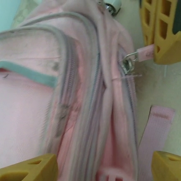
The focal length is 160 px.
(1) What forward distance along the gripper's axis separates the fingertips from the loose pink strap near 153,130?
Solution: 83 mm
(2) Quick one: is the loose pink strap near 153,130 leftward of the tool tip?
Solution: no
